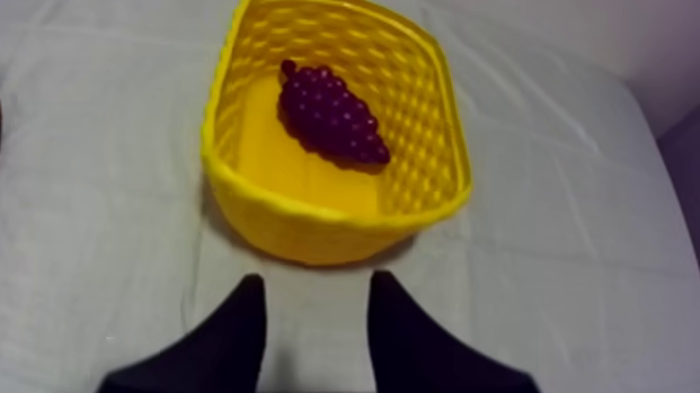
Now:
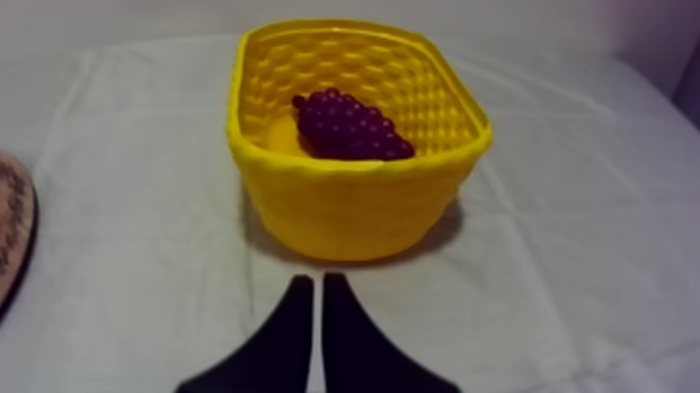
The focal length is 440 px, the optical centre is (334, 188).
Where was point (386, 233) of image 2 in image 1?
[336, 255]
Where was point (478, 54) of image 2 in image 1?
[488, 44]
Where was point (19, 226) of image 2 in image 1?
out of view
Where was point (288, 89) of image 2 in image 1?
[280, 51]
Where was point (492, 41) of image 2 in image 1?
[506, 31]
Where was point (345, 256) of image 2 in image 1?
[293, 256]
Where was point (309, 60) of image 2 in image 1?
[310, 27]
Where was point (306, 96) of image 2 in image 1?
[297, 63]
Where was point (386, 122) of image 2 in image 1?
[370, 120]
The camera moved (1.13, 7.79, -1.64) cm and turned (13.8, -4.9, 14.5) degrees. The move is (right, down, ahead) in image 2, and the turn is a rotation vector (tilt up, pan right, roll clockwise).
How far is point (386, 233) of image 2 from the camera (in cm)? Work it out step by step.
In image 1: (336, 255)
Lens distortion: small
Without the rotation = (336, 255) rotated by (-13.8, 4.9, -14.5) degrees = (407, 362)
Parallax in y = 362 − 233 = 129 px
Pixels from centre = 362 − 188 = 174 px
Depth = (focal length × move down − pixels from centre × move ahead) ÷ parallax = (440 × 7.79 − 174 × (-1.64)) ÷ 129 = (3427.6 − (-285.36)) ÷ 129 = 3712.96 ÷ 129 = 28.8 cm
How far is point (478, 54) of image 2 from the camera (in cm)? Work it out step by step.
In image 1: (488, 44)
Lens distortion: too large to triangulate
Depth by eye ≈ 58.9 cm
